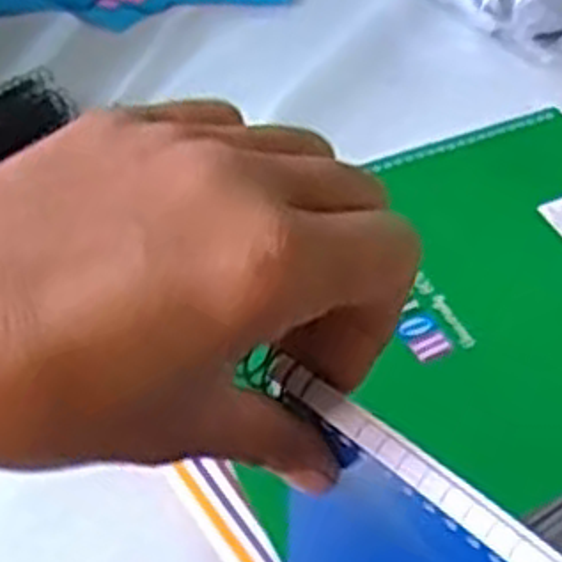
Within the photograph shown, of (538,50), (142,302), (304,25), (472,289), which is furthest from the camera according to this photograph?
(304,25)

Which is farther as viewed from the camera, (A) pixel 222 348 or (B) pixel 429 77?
(B) pixel 429 77

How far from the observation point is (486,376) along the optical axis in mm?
456

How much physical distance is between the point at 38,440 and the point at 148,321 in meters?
0.032

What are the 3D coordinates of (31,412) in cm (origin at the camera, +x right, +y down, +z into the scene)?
(-4.7, 2.4, 21.0)

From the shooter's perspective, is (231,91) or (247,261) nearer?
(247,261)

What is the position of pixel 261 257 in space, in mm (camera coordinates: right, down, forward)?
(-4, -5, 213)

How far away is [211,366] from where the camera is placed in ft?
0.732

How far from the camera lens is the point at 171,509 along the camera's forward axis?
45.7cm

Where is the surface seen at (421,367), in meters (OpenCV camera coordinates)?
(0.059, 0.036, 0.453)

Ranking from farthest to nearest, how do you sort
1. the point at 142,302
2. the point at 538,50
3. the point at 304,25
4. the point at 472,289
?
1. the point at 304,25
2. the point at 538,50
3. the point at 472,289
4. the point at 142,302

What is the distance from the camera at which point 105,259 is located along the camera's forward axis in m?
0.210

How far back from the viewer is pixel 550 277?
486mm

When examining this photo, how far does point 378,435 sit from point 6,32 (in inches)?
22.57

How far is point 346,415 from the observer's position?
25.2cm

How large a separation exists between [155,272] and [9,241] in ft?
0.093

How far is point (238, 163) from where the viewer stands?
225mm

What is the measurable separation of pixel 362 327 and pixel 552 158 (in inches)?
12.50

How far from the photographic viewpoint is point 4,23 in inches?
29.40

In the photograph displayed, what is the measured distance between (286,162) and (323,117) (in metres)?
0.425

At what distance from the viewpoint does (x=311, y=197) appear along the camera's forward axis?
0.743 feet

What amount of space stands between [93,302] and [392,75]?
1.638 feet
